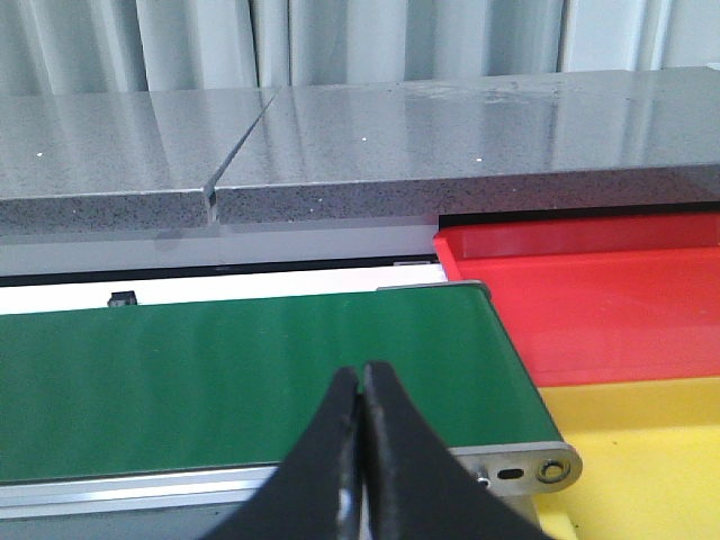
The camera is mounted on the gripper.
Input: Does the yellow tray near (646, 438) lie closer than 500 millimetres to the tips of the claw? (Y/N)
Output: Y.
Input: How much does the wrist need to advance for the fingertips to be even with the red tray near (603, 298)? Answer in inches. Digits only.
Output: 13.2
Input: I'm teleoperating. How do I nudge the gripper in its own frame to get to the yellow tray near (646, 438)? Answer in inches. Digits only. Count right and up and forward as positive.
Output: [6.6, -5.7, 6.7]
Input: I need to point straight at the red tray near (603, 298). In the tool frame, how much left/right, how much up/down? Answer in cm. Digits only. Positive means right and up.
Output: [21.1, -13.0]
